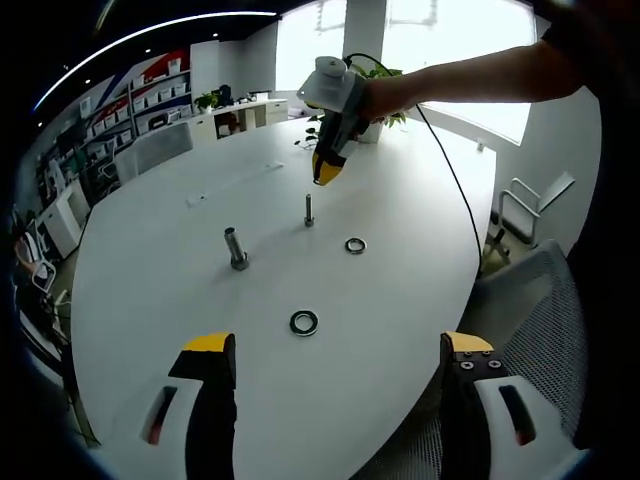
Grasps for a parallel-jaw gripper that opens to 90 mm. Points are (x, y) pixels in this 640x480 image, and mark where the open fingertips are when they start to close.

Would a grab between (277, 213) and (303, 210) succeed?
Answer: No

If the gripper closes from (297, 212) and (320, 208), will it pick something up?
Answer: Yes

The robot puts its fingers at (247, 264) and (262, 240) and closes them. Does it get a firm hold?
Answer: No

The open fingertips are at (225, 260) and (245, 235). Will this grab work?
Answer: Yes

